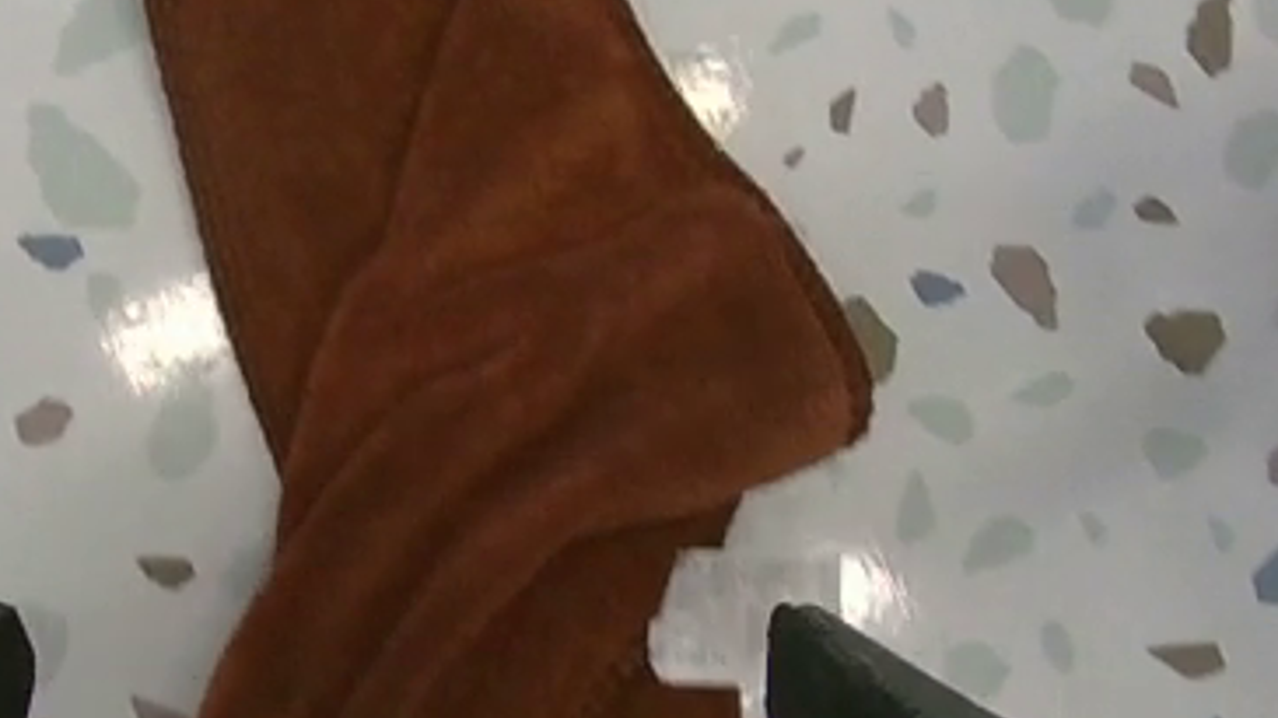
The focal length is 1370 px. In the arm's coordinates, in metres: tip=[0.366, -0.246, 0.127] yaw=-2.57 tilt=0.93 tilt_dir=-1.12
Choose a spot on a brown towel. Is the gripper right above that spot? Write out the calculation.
Brown towel: pixel (526, 327)
Where the gripper would land: (333, 593)
Offset right in the image ≈ 0.034 m
Offset up in the image ≈ 0.047 m
Image right, in the arm's axes = (cos(yaw), sin(yaw)) = (cos(-2.57), sin(-2.57)) = (-0.841, -0.541)
Image up, in the arm's axes = (-sin(yaw), cos(yaw)) = (0.541, -0.841)
Move = offset right × image right + offset up × image up = 0.034 × (-0.841, -0.541) + 0.047 × (0.541, -0.841) = (-0.003, -0.058) m
Goal = tip + move = (0.366, -0.246) + (-0.003, -0.058) = (0.363, -0.304) m
Length of the move = √((-0.003)² + (-0.058)²) = 0.058 m
Lined up (within 0.02 m)? 0.058 ≥ 0.02, so no
